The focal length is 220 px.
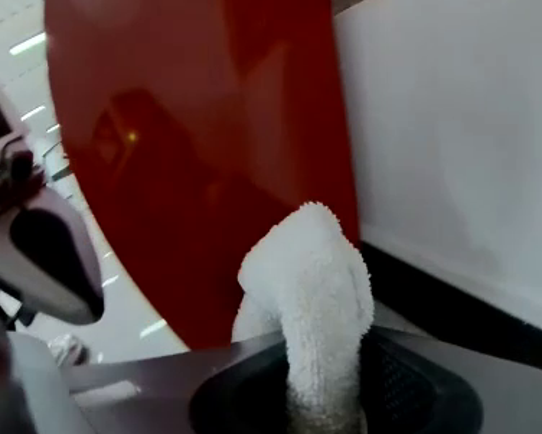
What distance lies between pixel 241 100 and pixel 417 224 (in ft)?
0.55

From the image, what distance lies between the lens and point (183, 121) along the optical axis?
128 millimetres

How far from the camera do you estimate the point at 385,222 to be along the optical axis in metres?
0.19

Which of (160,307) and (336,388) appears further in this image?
(160,307)

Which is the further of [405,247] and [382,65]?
[405,247]

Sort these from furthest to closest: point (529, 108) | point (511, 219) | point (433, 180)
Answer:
point (433, 180) → point (511, 219) → point (529, 108)

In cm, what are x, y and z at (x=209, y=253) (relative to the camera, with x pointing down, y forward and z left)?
(2.5, 15.6, 4.3)

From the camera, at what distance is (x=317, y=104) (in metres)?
0.15

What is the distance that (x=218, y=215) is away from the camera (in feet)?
0.50

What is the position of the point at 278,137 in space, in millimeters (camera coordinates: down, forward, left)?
(-56, 151, -4)

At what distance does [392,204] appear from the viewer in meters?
0.18

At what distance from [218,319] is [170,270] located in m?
0.06

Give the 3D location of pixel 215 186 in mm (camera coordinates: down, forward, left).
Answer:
(-19, 145, 36)

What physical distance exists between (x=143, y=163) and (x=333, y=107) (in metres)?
0.14

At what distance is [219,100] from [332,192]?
0.11 meters

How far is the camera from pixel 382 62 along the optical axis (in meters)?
0.14

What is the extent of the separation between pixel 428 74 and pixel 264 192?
5.77 inches

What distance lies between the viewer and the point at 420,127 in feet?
0.43

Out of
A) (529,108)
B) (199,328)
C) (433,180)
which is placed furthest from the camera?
(199,328)

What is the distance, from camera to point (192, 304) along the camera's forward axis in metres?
0.16

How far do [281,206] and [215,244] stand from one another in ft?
0.18

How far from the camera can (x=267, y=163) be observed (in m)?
0.15

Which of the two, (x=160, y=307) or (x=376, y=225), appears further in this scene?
(x=376, y=225)
